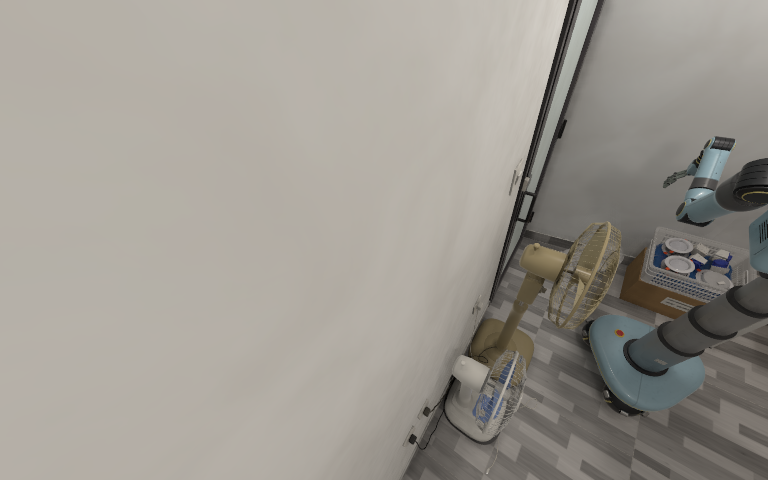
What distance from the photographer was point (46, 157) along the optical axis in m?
0.108

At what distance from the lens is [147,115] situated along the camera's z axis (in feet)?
0.417

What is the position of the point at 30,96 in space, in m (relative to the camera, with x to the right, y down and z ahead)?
(-0.127, -0.052, 0.100)

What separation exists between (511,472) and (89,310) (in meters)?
2.031

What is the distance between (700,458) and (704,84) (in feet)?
6.022

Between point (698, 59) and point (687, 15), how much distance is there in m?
0.194

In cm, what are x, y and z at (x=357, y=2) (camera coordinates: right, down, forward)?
(-1.9, -16.9, 19.7)

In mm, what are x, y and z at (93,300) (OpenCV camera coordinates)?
(-143, 30, 136)

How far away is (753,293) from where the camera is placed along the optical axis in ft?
3.073

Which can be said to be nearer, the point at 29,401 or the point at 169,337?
the point at 29,401

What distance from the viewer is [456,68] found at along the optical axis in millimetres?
351

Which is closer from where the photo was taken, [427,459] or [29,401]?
[29,401]

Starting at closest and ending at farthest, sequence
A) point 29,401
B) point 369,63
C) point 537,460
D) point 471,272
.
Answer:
1. point 29,401
2. point 369,63
3. point 471,272
4. point 537,460

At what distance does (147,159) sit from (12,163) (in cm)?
4.0

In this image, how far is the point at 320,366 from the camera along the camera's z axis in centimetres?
34.3

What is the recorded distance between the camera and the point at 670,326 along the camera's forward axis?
1.262 meters

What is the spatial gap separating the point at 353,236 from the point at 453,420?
1794 mm

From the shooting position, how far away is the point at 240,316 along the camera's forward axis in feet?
0.700

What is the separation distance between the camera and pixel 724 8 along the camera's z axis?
3.463 feet

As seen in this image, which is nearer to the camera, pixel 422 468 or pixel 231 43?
pixel 231 43

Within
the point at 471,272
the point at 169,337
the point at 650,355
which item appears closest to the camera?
the point at 169,337

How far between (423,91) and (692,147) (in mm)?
1907

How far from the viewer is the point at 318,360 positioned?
0.334 m
